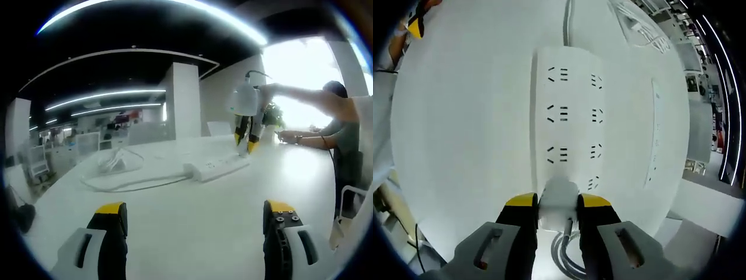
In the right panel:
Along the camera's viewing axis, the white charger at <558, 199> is 9.1 centimeters out.
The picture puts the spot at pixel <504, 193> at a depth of 15.3 centimeters.
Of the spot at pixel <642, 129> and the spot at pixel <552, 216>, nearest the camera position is the spot at pixel <552, 216>.
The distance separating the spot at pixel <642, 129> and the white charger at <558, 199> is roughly 24.0 centimeters.
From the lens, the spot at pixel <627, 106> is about 20.4 centimeters away.
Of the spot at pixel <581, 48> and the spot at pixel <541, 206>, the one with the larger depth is the spot at pixel <581, 48>.
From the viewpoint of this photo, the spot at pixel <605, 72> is 17.9 centimeters away.
